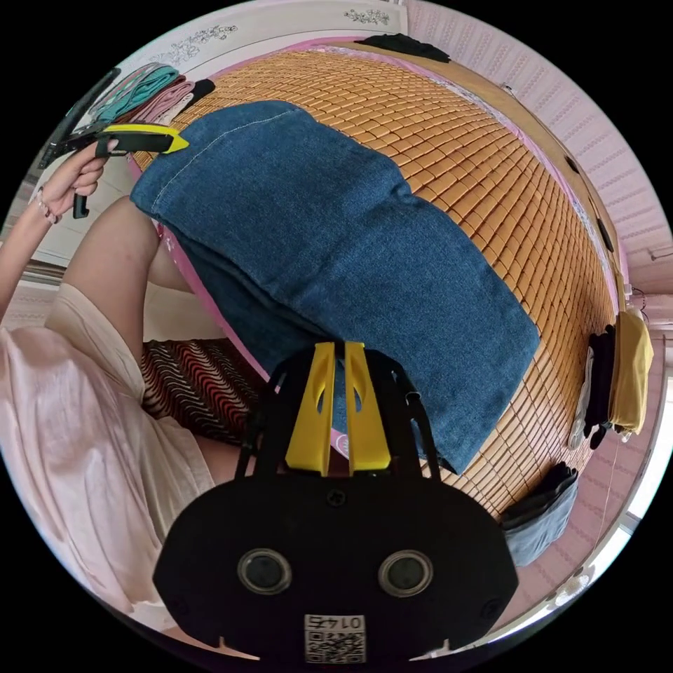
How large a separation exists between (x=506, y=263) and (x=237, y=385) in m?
0.599

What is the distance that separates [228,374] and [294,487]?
48.6cm

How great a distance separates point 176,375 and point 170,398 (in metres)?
0.061

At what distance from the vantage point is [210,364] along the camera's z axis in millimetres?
419

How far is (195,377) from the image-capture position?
0.346 m

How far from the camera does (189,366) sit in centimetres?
35.2

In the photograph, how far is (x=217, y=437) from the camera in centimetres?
28.7

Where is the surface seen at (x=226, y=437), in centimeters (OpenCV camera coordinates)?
(-20.5, 17.5, 30.3)

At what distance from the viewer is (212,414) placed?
1.035 feet

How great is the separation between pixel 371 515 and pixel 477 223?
34.6 cm

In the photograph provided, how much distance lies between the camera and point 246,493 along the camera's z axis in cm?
4.3

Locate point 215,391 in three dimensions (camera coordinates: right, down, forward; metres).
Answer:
(-0.262, 0.106, 0.368)

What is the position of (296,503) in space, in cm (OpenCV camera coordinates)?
(-1.1, 4.3, 4.2)

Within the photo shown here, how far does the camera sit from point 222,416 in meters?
0.334

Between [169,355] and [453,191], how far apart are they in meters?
0.600

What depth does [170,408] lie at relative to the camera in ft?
0.812

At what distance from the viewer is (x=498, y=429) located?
0.224m

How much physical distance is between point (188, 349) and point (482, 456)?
618 mm

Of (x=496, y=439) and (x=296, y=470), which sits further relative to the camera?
(x=496, y=439)
